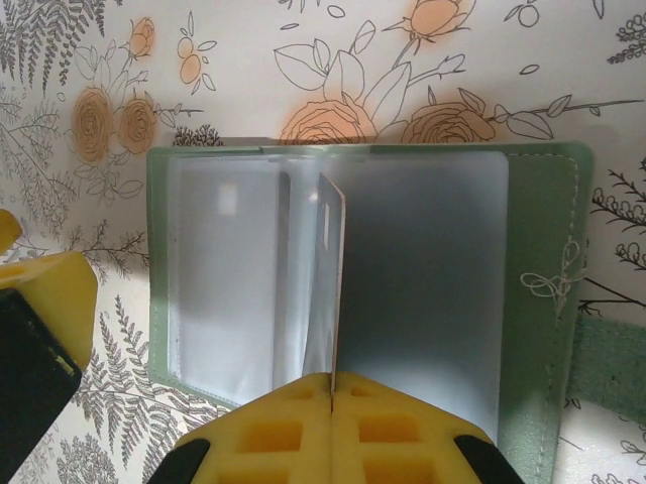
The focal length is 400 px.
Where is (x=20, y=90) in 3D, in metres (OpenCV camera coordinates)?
(-0.195, -0.097, 0.248)

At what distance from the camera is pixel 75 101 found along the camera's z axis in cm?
21.5

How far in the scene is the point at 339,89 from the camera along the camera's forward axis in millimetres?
129

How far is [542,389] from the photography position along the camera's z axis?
0.333 feet

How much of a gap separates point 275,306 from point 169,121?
0.10 m

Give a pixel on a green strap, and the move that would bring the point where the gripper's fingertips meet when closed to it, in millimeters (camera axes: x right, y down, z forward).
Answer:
(611, 363), offset (68, -6, 1)

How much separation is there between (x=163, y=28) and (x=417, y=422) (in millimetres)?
187

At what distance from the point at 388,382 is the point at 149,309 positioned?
0.375 ft

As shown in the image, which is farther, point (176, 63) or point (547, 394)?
point (176, 63)

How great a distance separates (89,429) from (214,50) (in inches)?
8.60

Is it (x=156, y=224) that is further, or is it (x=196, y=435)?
(x=156, y=224)

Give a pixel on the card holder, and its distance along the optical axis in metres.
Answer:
[536,233], 0.099 metres

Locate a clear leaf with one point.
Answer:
(326, 272)

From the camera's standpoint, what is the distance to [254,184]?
5.50 inches

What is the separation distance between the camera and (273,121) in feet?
0.47

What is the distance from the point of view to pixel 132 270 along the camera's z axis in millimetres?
195

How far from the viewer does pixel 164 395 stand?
187 mm

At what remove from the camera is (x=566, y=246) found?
0.318ft

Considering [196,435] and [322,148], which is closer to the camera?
[196,435]

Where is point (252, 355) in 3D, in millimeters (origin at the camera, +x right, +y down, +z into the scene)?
(-27, 42, 146)
